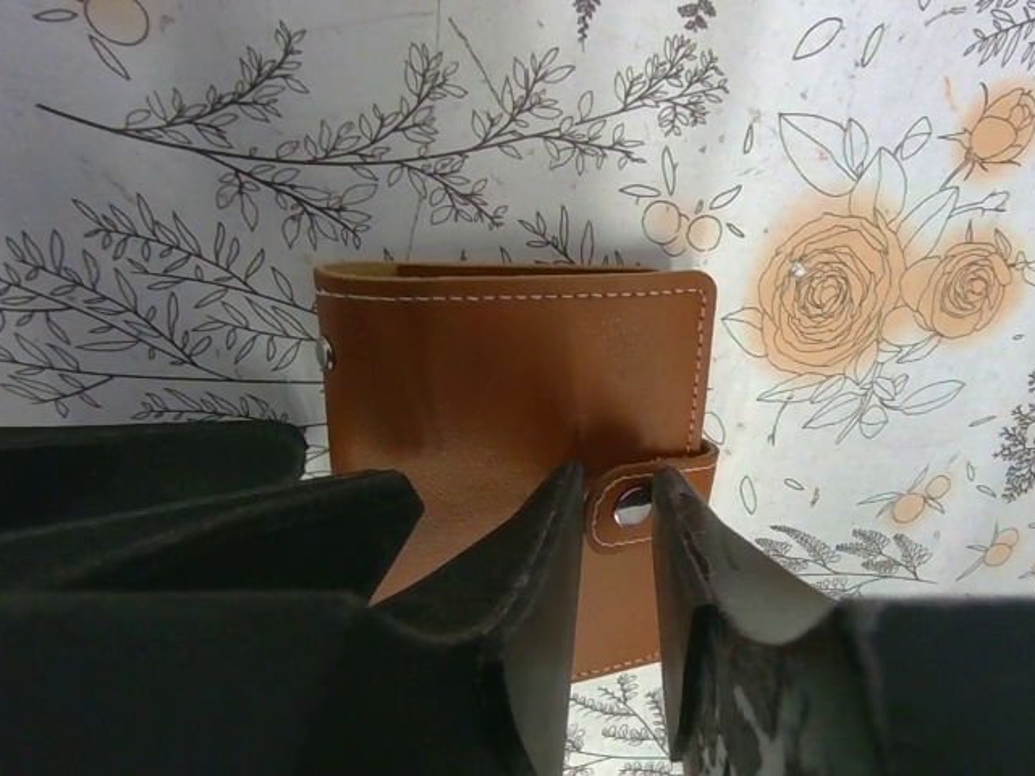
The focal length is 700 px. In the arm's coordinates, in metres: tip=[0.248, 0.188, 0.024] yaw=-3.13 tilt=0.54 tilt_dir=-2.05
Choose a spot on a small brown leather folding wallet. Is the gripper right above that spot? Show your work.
Small brown leather folding wallet: pixel (506, 371)
Spot straight below the gripper: (613, 474)
Offset right in the picture ≈ -0.021 m
Offset up in the picture ≈ 0.026 m
Picture right, in the arm's axes = (cos(yaw), sin(yaw)) = (cos(-3.13), sin(-3.13)) = (-1.000, -0.012)
Picture up, in the arm's axes = (-sin(yaw), cos(yaw)) = (0.012, -1.000)
Move = offset right · picture right + offset up · picture up = -0.021 · (-1.000, -0.012) + 0.026 · (0.012, -1.000) = (0.021, -0.026) m
Target = tip + move = (0.248, 0.188) + (0.021, -0.026) = (0.269, 0.162) m
Length of the move = √(0.021² + (-0.026)²) = 0.033 m
Lined up (within 0.02 m)? 0.033 ≥ 0.02, so no
